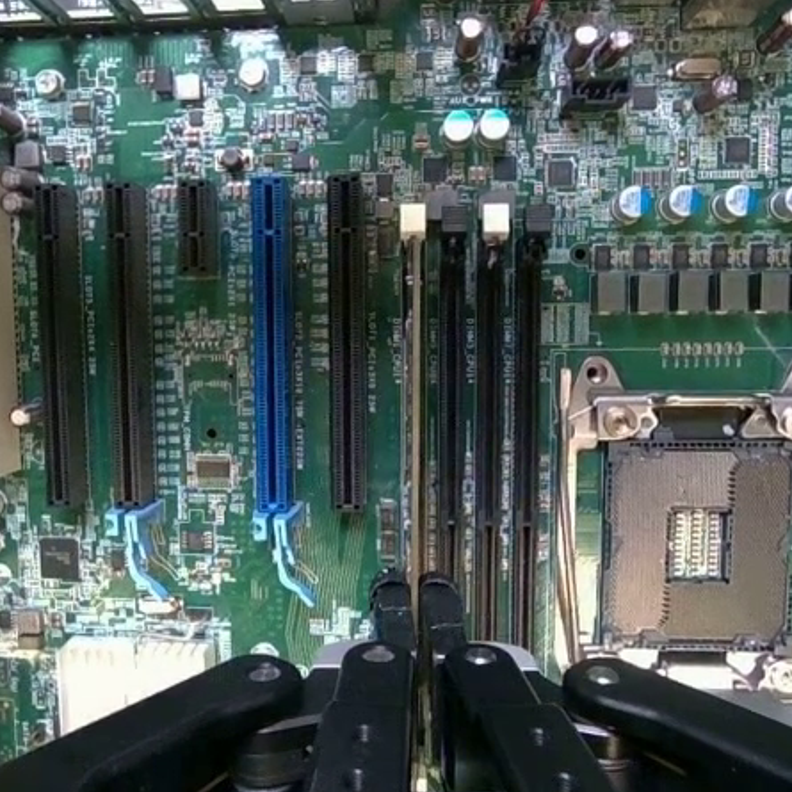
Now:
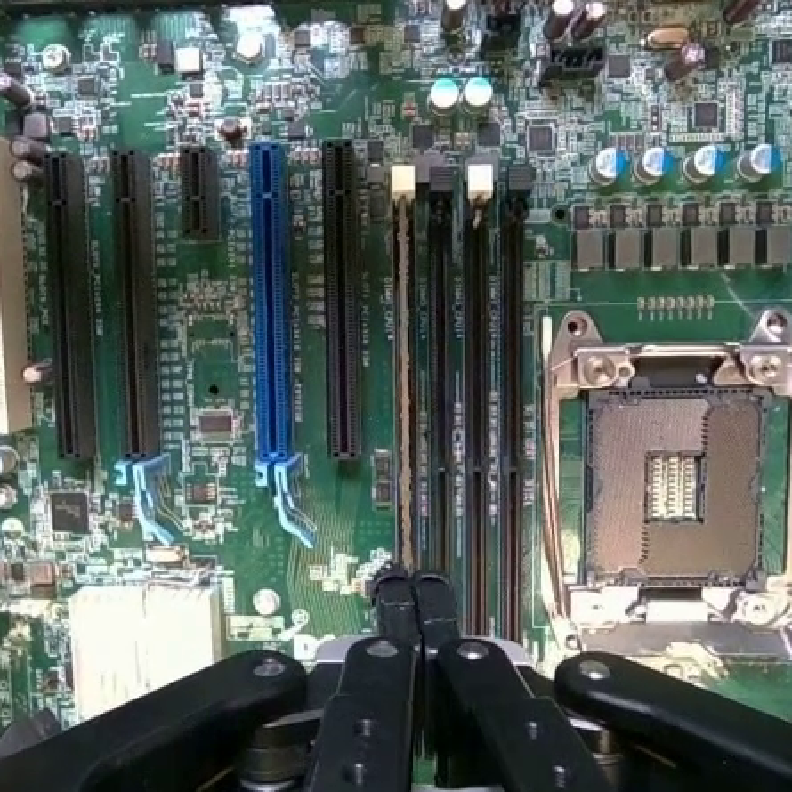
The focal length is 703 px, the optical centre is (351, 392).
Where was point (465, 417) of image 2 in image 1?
[476, 467]
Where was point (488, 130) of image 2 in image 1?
[504, 164]
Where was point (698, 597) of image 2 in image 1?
[722, 661]
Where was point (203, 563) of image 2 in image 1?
[199, 615]
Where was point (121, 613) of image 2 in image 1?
[112, 666]
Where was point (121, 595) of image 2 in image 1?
[112, 647]
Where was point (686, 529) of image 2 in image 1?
[709, 589]
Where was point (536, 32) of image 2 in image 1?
[557, 61]
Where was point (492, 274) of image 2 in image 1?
[506, 317]
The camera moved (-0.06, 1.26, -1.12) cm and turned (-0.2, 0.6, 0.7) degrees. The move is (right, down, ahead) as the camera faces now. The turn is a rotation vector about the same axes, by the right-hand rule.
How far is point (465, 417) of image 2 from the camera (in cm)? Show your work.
In image 1: (476, 467)
Lens distortion: small
With the camera's turn undone = (476, 467) rotated by (0.2, -0.6, -0.7) degrees = (469, 463)
Parallax in y = 463 − 417 = 46 px
Pixels from centre = 463 − 392 = 71 px
Depth = (focal length × move down − pixels from centre × move ahead) ÷ parallax = (703 × 1.26 − 71 × (-1.12)) ÷ 46 = (885.78 − (-79.52)) ÷ 46 = 965.3 ÷ 46 = 21.0 cm
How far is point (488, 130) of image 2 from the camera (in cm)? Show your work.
In image 1: (504, 164)
Lens distortion: small
With the camera's turn undone = (504, 164) rotated by (0.2, -0.6, -0.7) degrees = (494, 160)
Parallax in y = 160 − 130 = 30 px
Pixels from centre = 160 − 392 = -232 px
Depth = (focal length × move down − pixels from centre × move ahead) ÷ parallax = (703 × 1.26 − (-232) × (-1.12)) ÷ 30 = (885.78 − 259.84) ÷ 30 = 625.94 ÷ 30 = 20.9 cm
